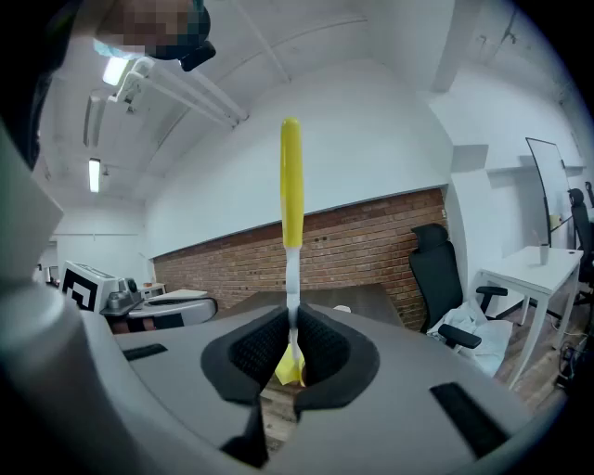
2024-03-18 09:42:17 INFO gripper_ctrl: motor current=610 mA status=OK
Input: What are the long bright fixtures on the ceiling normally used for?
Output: Lighting the room
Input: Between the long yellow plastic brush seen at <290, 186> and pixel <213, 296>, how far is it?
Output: 2.17 meters
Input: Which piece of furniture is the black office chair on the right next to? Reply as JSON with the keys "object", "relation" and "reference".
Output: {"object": "black office chair", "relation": "next to", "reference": "white table"}
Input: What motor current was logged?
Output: 610 mA
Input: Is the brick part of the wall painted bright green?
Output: No, it's reddish-brown.
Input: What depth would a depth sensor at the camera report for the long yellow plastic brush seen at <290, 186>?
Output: 0.09 meters
